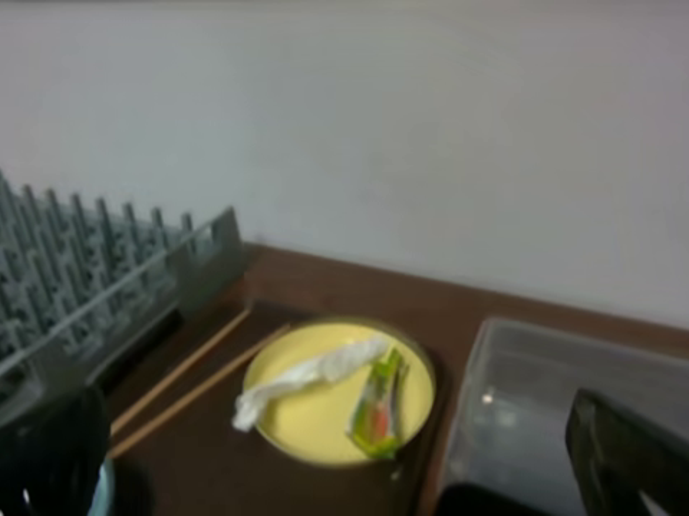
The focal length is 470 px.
Between the surface at (269,393) and the surface at (531,492), the one that comes first in depth is the surface at (531,492).
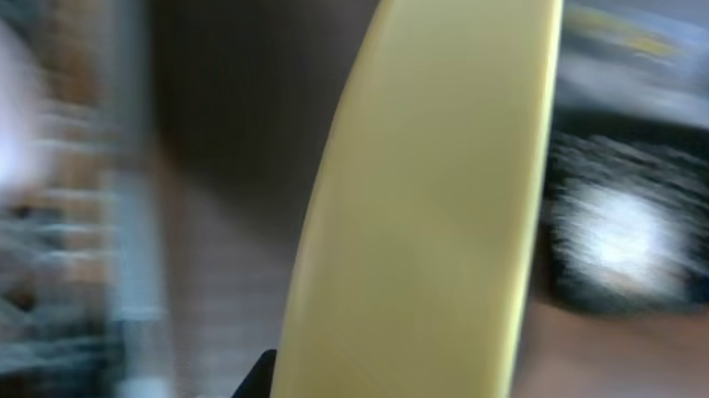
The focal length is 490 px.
Between the surface at (637,49) and the surface at (208,127), the one that comes first in depth is the surface at (208,127).
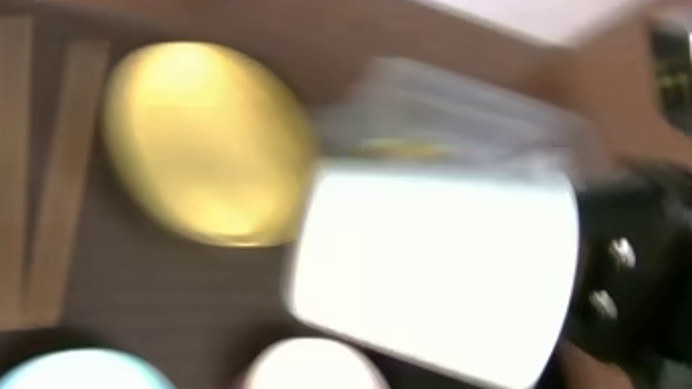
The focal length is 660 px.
Between the surface at (384,375) and the surface at (612,226), the one that comes first in depth is the surface at (612,226).
